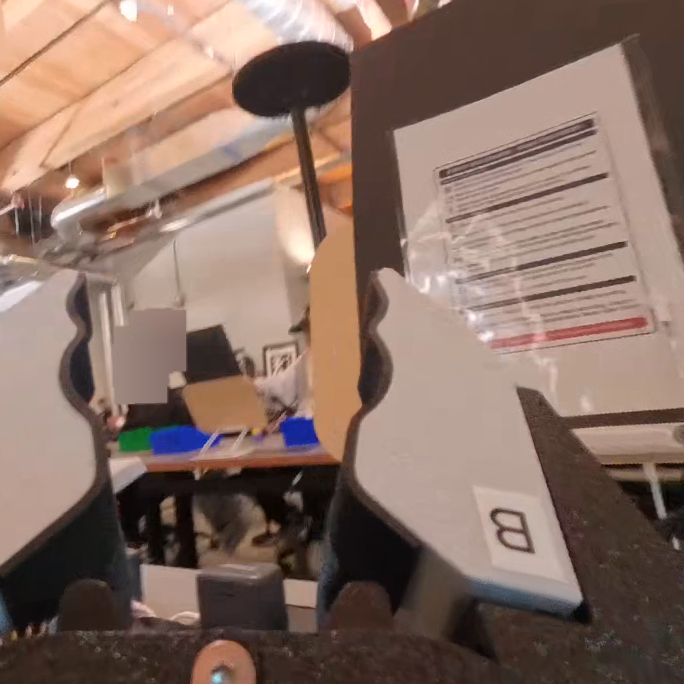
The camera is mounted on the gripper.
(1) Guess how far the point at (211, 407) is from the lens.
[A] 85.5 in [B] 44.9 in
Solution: A
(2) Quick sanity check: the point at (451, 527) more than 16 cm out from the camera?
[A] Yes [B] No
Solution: B
